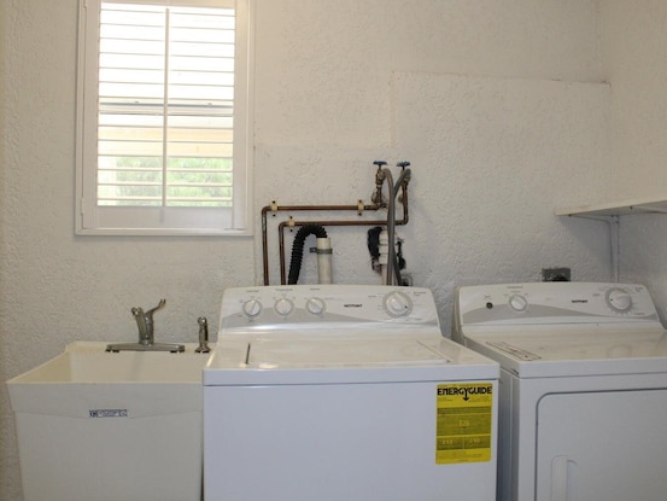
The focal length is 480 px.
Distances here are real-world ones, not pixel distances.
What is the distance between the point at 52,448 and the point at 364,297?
1.04m

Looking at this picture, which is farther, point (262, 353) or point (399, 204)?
point (399, 204)

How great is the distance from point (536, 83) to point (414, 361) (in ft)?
5.11

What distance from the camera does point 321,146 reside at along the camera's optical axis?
203 centimetres

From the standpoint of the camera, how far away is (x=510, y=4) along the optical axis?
2.17m

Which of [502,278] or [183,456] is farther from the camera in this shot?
[502,278]

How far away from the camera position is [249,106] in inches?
79.9

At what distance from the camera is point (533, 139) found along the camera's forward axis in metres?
2.14

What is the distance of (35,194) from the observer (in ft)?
6.38

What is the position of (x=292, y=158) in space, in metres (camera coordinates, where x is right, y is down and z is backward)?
(-0.17, -0.38, -2.01)

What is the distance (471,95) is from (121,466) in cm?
192

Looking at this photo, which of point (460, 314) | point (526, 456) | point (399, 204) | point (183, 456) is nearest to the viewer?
point (526, 456)

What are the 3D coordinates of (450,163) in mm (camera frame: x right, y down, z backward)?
(514, -380, -2091)

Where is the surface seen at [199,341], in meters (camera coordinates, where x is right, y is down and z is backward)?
(-0.51, 0.34, -1.84)

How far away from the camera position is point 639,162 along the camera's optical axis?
1.99 metres

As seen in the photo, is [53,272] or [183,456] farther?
[53,272]

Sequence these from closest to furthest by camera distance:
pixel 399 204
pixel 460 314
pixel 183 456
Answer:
pixel 183 456, pixel 460 314, pixel 399 204

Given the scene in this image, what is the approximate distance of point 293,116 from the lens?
2053mm

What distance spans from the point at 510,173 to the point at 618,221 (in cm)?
54

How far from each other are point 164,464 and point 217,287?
73 cm

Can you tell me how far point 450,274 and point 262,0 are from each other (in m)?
1.42

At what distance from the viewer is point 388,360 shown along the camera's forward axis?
48.1 inches

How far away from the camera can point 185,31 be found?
6.62 feet
